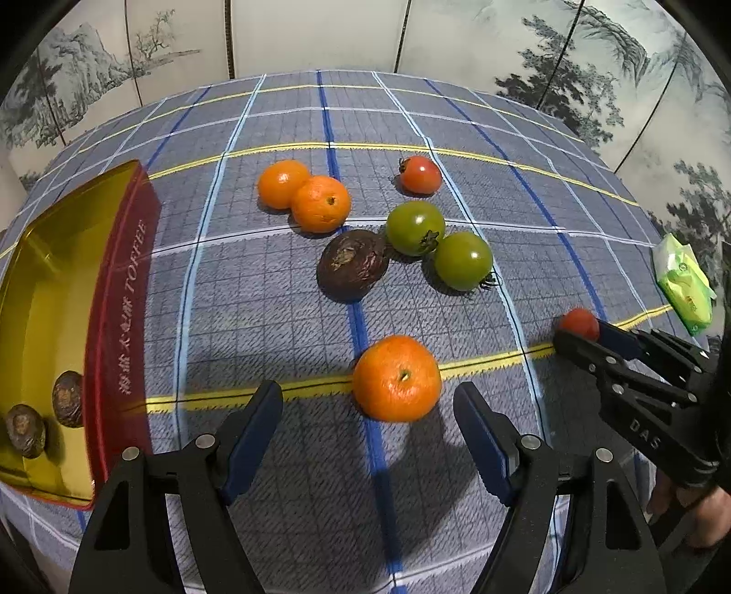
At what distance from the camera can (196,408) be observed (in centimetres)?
12.0

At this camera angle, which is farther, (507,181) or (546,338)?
(507,181)

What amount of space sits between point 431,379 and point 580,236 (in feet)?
0.839

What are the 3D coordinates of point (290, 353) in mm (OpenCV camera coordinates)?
(-39, 23, 141)

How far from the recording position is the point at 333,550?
0.096 m

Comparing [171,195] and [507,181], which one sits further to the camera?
[507,181]

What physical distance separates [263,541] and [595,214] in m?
0.458

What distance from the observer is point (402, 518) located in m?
0.107

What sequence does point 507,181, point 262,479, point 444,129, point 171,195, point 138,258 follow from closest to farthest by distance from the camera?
point 262,479 → point 138,258 → point 171,195 → point 507,181 → point 444,129

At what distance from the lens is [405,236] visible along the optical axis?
0.157 meters

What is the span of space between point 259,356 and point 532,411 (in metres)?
0.160

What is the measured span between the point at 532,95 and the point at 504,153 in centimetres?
70.7

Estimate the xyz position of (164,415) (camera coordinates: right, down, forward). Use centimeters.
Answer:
(-10.9, 5.7, 11.5)

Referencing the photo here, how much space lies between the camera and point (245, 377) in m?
0.132

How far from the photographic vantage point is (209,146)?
22.8cm

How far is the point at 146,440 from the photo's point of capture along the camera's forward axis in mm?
101

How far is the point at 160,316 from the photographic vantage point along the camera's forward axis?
0.140 m

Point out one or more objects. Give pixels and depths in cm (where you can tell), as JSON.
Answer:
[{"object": "orange", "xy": [396, 377], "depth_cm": 11.1}, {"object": "gold toffee tin", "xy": [124, 283]}, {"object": "green packet", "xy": [684, 283]}, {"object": "dark wrinkled fruit", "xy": [353, 264], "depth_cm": 14.3}]
